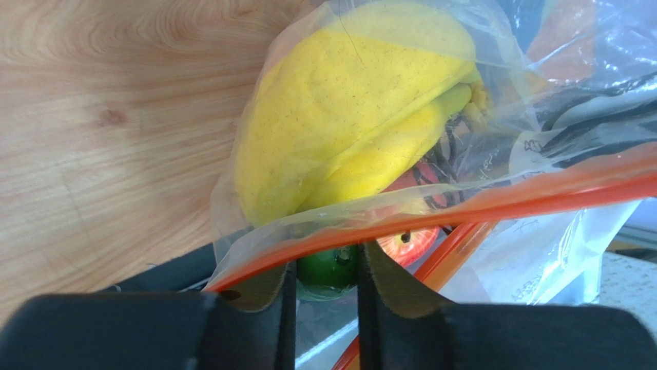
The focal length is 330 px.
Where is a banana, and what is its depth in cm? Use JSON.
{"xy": [354, 103], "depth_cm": 12.1}
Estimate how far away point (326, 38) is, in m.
0.124
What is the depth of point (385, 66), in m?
0.122
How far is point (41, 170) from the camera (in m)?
0.214
